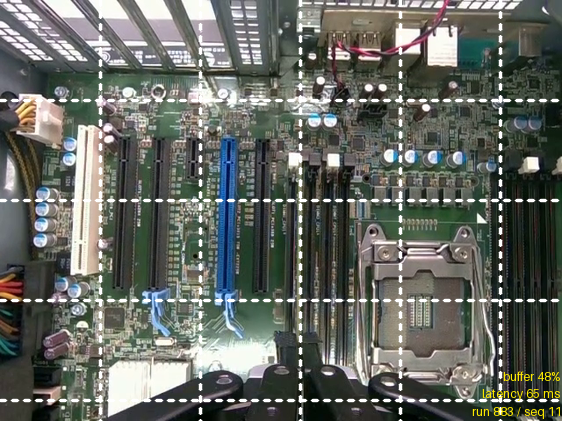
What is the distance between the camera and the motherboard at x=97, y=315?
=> 206 millimetres.
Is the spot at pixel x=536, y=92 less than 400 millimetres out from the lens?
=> Yes.
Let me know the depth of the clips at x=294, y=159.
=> 193 millimetres.
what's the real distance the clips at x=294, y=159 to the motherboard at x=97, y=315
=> 150 millimetres.
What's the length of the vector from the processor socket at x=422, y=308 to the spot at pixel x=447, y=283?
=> 21 millimetres.
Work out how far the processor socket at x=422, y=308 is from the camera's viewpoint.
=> 205 millimetres.
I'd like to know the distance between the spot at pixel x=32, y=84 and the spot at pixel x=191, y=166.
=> 112 millimetres.
